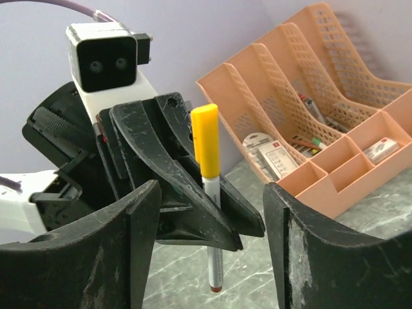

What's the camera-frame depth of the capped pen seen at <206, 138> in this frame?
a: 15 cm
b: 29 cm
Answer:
a
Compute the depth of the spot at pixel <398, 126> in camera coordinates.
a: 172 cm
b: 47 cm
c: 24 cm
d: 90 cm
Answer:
b
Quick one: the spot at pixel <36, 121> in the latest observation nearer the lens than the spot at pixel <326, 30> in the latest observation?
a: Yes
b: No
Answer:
a
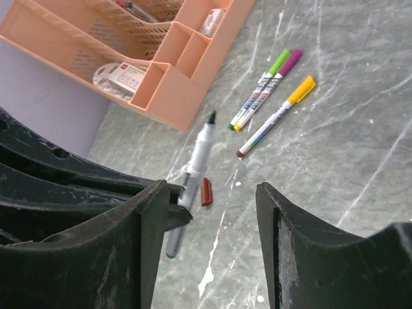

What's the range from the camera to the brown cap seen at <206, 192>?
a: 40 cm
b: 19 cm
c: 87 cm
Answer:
a
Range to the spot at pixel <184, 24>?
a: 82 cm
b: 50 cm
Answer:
b
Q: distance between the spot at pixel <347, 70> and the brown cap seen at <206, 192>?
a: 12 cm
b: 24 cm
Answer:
b
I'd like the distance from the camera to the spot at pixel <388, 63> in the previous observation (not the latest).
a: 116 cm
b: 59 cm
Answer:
b
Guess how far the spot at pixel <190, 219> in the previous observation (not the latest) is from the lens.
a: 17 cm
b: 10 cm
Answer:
a
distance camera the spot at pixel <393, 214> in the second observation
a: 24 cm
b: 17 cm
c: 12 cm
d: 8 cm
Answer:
a
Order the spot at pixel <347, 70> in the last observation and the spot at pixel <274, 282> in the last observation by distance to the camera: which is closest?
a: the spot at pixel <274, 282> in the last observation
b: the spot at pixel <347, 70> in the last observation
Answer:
a
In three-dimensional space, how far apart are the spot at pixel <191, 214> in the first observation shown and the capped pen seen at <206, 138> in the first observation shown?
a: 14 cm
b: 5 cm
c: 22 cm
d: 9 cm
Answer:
b
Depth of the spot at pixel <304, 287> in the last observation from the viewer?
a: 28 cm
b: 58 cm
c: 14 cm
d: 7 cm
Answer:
d
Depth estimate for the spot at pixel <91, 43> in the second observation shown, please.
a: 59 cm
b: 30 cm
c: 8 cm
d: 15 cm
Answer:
a
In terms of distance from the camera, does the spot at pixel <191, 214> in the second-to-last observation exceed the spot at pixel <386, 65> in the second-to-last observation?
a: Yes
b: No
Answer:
b
